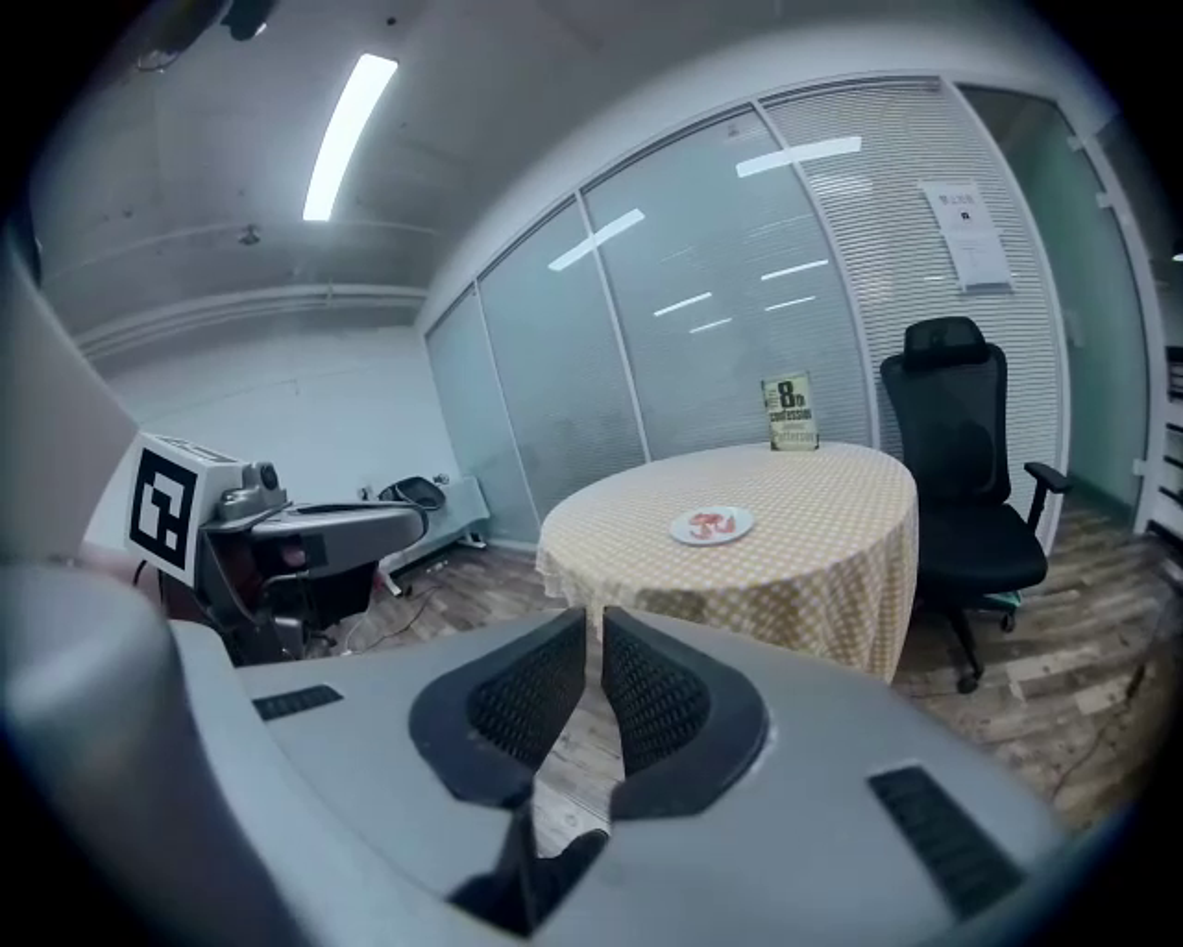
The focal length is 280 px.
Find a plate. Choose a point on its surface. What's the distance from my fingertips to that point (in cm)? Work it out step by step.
Where the fingertips would meet: pixel (576, 603), depth ≈ 10.7 cm
Plate: pixel (712, 526), depth ≈ 47.4 cm
Ahead = object depth − fingertip depth = 47.4 − 10.7 = 36.7 cm
Right of the fingertips ≈ 22.0 cm
Down from the fingertips ≈ 4.4 cm
Straight-line distance = √(ahead² + right² + down²) = √(36.7² + 22.0² + 4.4²) = 43.0 cm
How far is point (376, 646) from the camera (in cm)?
132.2
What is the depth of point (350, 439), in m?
2.07
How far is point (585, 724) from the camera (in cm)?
78.2
